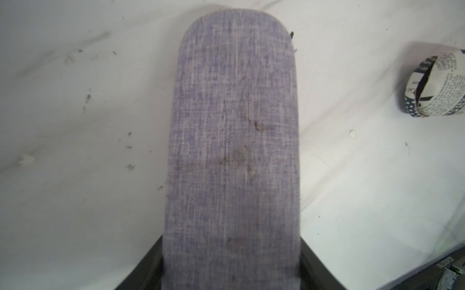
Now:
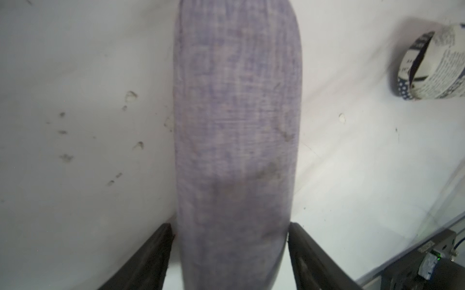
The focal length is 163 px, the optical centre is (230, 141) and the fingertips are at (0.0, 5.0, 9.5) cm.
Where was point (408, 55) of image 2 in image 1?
[413, 77]
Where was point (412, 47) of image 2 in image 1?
[417, 70]
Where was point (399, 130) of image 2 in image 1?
[410, 144]
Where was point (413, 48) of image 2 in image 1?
[417, 71]
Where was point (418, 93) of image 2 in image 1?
[425, 111]
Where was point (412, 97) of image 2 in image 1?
[420, 114]
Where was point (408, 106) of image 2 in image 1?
[417, 122]
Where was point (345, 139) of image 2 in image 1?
[356, 153]
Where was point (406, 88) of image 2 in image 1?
[413, 106]
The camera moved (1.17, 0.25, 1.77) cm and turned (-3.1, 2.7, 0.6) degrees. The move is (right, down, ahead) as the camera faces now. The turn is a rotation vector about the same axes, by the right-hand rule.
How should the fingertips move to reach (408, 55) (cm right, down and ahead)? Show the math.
Same point in image 1: (413, 77)
Lens distortion: small
With the camera's turn undone = (413, 77) rotated by (3.1, -2.7, -0.6) degrees = (400, 68)
Shift in y = 68 - 55 = 13 px
Pixels from centre = 68 - 141 = -73 px
Depth = (focal length * move down - pixels from centre * move ahead) / shift = (163 * 0.25 - (-73) * 1.77) / 13 = (40.75 - (-129.21)) / 13 = 169.96 / 13 = 13.1 cm
Right of the camera: about 14.4 cm
Down from the camera: about -6.5 cm
From the fingertips = (right, down, depth) - fingertips = (14.4, -6.5, 13.1) - (0.0, 5.0, 9.5) = (14.4, -11.5, 3.6) cm
Between the fingers? no
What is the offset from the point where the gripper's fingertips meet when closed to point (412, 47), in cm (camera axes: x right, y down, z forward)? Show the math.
Same point in image 1: (417, 70)
Lens distortion: small
With the camera's turn undone = (417, 70) rotated by (3.1, -2.7, -0.6) degrees = (404, 61)
Shift in y = 61 - 47 = 14 px
Pixels from centre = 61 - 141 = -80 px
Depth = (focal length * move down - pixels from centre * move ahead) / shift = (163 * 0.25 - (-80) * 1.77) / 14 = (40.75 - (-141.6)) / 14 = 182.35 / 14 = 13.0 cm
Right of the camera: about 14.6 cm
Down from the camera: about -7.0 cm
From the fingertips = (right, down, depth) - fingertips = (14.6, -7.0, 13.0) - (0.0, 5.0, 9.5) = (14.6, -12.0, 3.5) cm
Between the fingers? no
